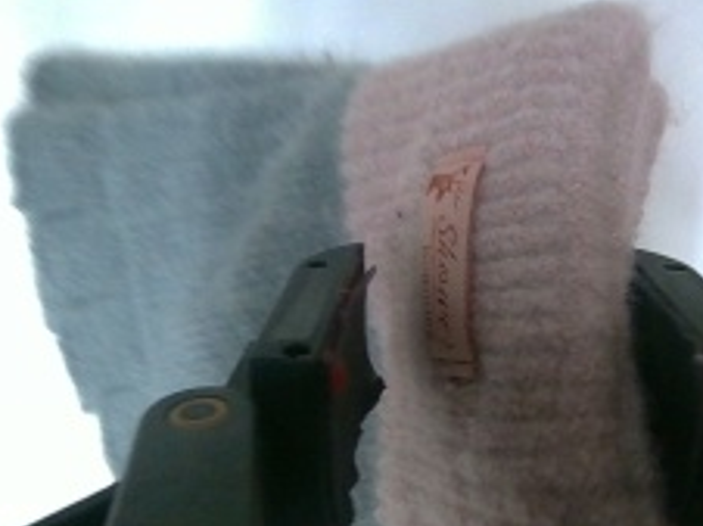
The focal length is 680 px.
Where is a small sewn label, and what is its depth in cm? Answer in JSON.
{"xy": [452, 185], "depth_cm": 8.8}
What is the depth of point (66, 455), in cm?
19.5
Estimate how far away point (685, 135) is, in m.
0.128
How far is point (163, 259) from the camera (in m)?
0.151
